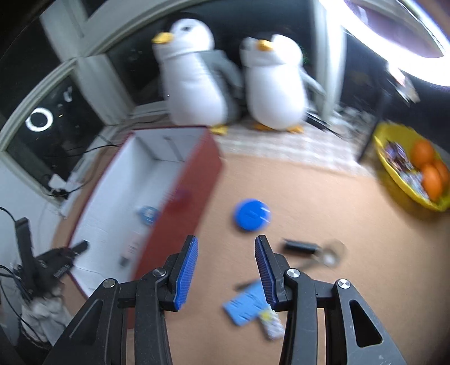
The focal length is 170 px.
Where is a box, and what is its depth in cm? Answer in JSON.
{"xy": [194, 174], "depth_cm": 23.2}
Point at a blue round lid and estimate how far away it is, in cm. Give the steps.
Position in the image: (251, 215)
Opposite edges: (243, 200), (259, 231)
Size in pixels = √((259 - 243)² + (231 - 200)²) = 35 px
True size ≈ 5.3 cm
Distance from the camera = focal length × true size / size in pixels = 170 × 5.3 / 35 = 25.7 cm
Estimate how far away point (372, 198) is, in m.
0.228
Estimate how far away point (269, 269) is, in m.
0.079
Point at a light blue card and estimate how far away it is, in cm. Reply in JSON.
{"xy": [247, 306], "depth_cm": 19.3}
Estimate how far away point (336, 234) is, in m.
0.221
